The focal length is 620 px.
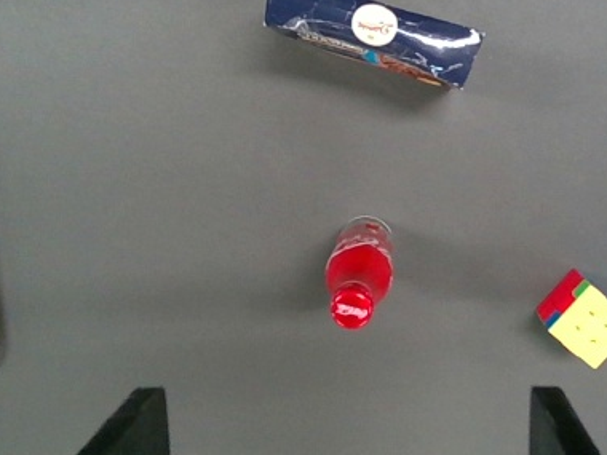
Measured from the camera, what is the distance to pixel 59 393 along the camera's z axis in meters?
0.66

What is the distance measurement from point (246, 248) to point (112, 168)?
0.15m

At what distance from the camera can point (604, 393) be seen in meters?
0.58

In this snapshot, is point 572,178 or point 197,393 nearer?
point 572,178

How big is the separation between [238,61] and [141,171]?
140mm

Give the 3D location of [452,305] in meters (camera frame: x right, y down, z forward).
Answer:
(0.144, 0.075, 0.584)

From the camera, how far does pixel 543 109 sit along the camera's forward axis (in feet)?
1.75

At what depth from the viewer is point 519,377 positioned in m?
0.59

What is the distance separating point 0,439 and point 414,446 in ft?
1.38

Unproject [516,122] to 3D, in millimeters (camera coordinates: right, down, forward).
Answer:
(195, -96, 539)

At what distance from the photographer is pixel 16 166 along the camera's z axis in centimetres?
61.8

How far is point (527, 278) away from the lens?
56.8 cm

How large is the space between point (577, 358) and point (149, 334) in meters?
0.42

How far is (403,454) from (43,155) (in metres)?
0.46

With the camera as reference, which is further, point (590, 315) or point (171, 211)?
point (171, 211)

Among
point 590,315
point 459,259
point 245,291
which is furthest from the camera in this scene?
point 245,291

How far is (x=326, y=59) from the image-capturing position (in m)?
0.55

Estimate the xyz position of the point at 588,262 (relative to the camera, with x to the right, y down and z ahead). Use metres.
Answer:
(0.269, 0.034, 0.556)

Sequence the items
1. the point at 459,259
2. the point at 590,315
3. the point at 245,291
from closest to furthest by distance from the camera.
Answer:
the point at 590,315 → the point at 459,259 → the point at 245,291

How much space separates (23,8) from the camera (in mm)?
584

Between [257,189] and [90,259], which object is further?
[90,259]

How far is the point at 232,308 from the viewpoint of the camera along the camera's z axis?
0.62 m

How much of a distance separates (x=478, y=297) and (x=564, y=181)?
0.14 metres
